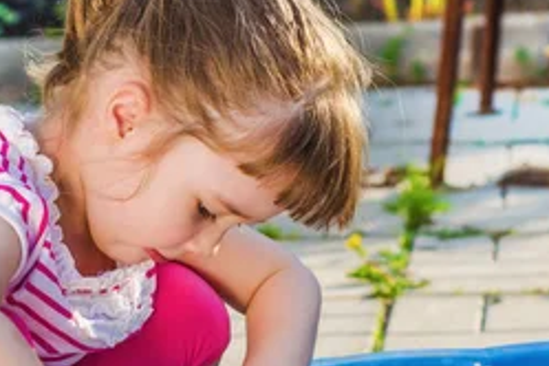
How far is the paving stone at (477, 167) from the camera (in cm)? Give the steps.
Edge pixels: (444, 168), (511, 166)
True size ~ 16.0 cm
Apparent size = sqrt((511 - 444)**2 + (168 - 166)**2) = 67 px
Focal length ~ 1940 px
Depth = focal length * true size / apparent size = 1940 * 16.0 / 67 = 463.3 cm
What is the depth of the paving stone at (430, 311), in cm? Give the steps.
Edge pixels: (392, 313), (481, 312)
True size ~ 16.4 cm
Apparent size = sqrt((481 - 392)**2 + (313 - 312)**2) = 89 px
Depth = focal length * true size / apparent size = 1940 * 16.4 / 89 = 357.5 cm
